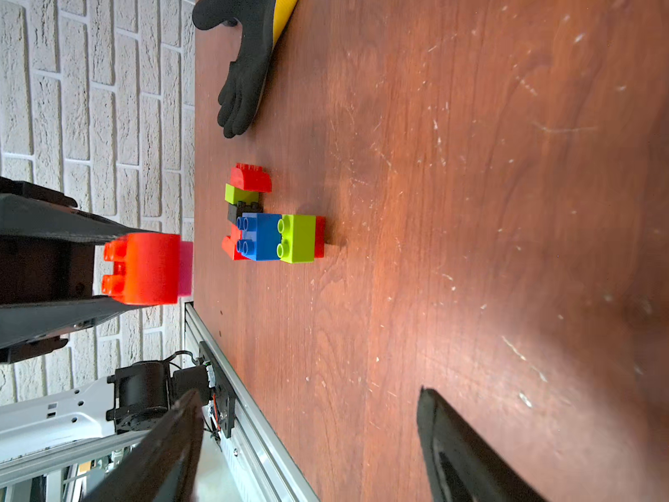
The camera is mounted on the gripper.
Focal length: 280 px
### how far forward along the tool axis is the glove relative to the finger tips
approximately 275 millimeters

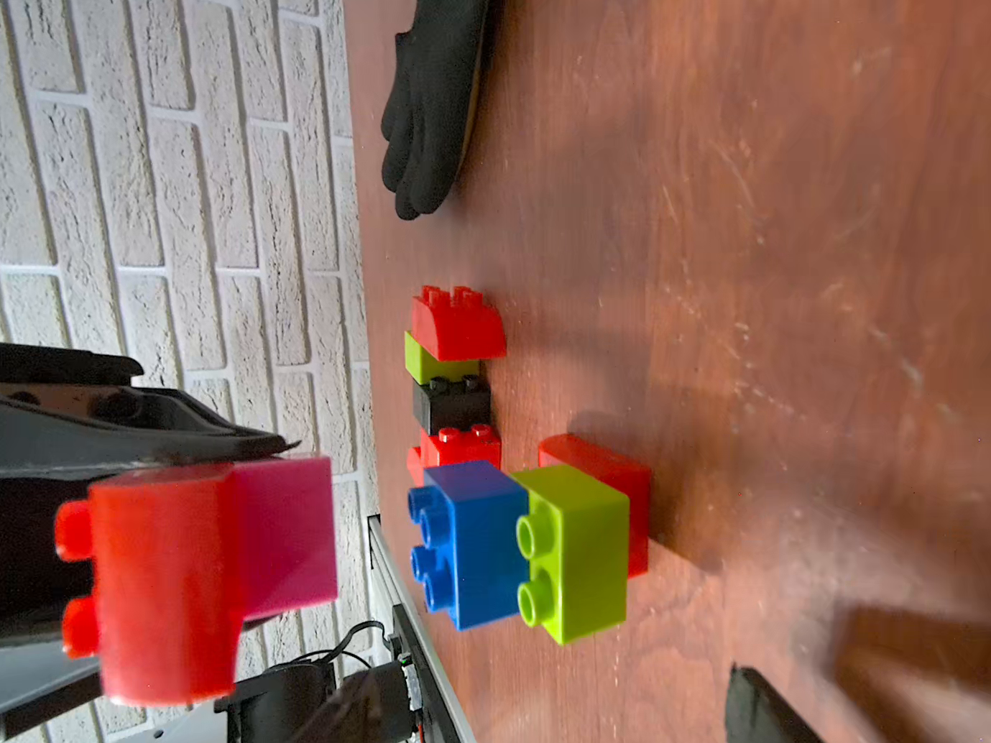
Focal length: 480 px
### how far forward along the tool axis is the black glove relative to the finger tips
approximately 177 millimeters

